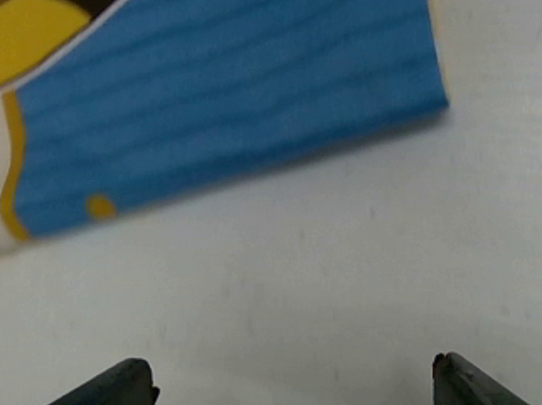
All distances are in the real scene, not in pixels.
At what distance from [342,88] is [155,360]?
10.0cm

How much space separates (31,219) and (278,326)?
0.09 meters

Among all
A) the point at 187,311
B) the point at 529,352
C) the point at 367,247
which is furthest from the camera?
the point at 187,311

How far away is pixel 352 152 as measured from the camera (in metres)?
0.19

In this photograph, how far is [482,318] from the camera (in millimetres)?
166

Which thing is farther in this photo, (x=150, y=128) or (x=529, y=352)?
(x=150, y=128)

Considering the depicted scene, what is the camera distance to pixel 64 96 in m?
0.22

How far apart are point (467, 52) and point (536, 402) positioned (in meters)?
0.09

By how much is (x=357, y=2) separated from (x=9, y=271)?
0.477 ft

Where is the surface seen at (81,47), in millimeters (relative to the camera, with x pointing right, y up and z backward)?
(-59, 47, -218)

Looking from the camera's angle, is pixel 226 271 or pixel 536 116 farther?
pixel 226 271

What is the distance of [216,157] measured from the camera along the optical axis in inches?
7.41

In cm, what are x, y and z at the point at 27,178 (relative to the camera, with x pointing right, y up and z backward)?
(-7.5, 0.7, -21.4)

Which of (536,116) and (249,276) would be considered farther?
(249,276)

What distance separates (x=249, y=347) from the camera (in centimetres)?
19.4

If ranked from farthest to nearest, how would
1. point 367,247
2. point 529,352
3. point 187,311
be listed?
point 187,311, point 367,247, point 529,352

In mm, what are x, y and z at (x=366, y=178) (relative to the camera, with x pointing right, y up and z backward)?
(26, 6, -184)

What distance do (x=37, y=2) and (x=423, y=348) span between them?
0.538 ft

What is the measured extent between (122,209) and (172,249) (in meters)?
0.02

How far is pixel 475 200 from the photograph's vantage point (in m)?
0.17

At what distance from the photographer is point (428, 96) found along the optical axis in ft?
0.55

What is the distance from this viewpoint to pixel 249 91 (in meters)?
0.19

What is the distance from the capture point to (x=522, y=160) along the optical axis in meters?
0.17
